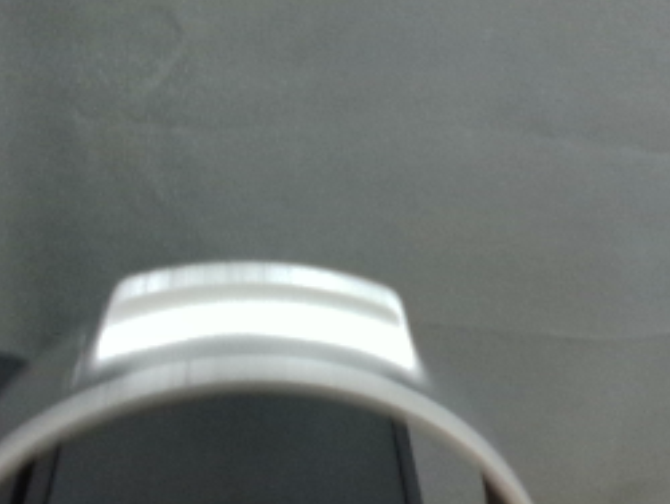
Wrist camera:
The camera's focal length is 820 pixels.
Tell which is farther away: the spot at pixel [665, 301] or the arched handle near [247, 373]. the spot at pixel [665, 301]
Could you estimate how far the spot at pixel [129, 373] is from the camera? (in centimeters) 13.1 centimeters
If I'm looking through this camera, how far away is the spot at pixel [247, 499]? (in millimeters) 253 millimeters
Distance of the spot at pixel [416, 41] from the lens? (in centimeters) 41.5 centimeters
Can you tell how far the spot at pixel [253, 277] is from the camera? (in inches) 5.5 inches
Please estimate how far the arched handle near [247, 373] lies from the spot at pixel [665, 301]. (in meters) 0.451 meters
